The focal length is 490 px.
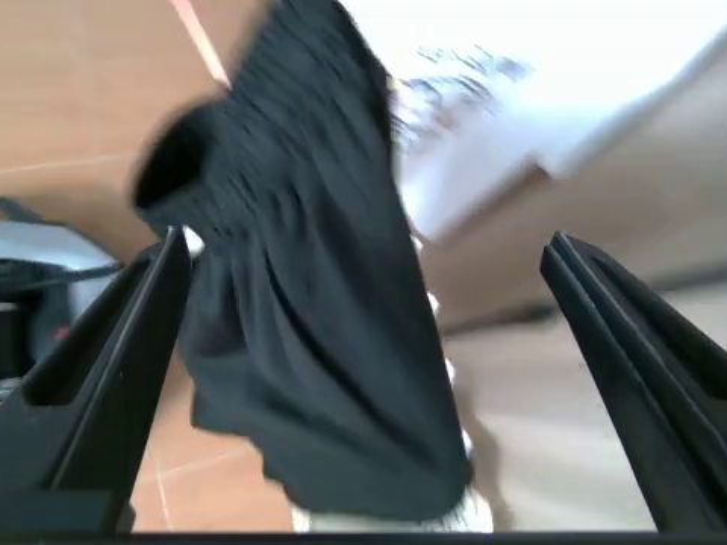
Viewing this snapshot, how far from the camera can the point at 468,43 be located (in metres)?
0.590

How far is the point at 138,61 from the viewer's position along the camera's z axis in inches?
51.06

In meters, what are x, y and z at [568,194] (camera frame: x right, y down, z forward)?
(0.346, -0.133, 0.845)

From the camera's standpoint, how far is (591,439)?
0.957m

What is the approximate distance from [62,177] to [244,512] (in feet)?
3.120

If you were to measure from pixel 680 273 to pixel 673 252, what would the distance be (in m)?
0.034

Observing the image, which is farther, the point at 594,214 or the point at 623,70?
the point at 594,214

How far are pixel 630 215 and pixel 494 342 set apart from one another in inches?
19.86

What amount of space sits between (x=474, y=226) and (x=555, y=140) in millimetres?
384

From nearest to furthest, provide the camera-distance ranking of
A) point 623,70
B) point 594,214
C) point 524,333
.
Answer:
1. point 623,70
2. point 594,214
3. point 524,333

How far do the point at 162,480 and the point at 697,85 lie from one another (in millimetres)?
1258

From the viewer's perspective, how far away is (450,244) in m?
1.217

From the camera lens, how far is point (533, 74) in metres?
0.638

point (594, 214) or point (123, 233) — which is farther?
point (123, 233)

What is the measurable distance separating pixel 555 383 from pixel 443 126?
1.937ft

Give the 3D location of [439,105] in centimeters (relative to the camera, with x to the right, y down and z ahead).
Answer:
(10.7, -23.5, 69.0)

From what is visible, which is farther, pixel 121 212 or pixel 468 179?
pixel 121 212

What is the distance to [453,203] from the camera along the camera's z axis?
3.214ft

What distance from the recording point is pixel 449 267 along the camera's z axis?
4.151 ft

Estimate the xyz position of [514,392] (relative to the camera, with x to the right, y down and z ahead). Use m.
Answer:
(0.352, 0.282, 1.164)

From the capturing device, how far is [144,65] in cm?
130.1

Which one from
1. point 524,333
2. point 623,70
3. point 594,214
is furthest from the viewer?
point 524,333

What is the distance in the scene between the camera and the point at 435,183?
0.944m
